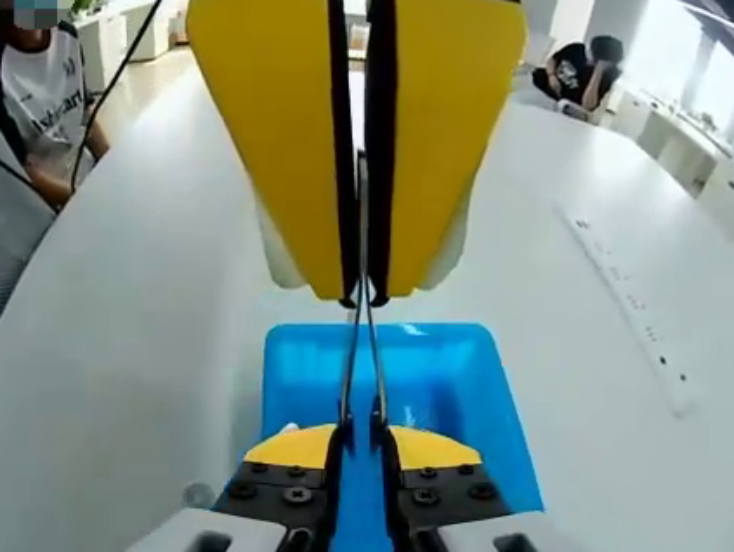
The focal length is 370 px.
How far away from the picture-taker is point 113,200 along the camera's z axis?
0.301 metres

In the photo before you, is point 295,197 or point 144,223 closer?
point 295,197

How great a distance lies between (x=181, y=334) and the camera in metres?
0.221

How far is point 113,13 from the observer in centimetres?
211.0

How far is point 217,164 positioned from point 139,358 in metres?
0.244

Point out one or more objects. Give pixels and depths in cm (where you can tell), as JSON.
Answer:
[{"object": "container", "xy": [450, 377], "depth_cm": 21.9}, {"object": "person", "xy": [26, 47]}]

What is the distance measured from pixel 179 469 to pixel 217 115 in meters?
0.464

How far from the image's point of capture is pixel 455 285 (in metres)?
0.294

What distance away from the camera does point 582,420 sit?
21.8cm

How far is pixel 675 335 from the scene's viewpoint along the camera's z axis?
29.1 centimetres

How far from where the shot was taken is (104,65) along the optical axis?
2167 millimetres

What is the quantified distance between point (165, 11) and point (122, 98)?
1.677 m

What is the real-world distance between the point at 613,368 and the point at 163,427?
0.335 metres

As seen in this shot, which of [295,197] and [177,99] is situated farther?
[177,99]

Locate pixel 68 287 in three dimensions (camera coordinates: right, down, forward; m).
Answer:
(-0.239, 0.011, 0.223)

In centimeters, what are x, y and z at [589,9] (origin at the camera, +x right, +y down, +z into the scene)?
(223.9, -264.2, 243.2)

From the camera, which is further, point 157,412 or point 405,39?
point 157,412

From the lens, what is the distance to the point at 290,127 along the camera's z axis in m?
0.045
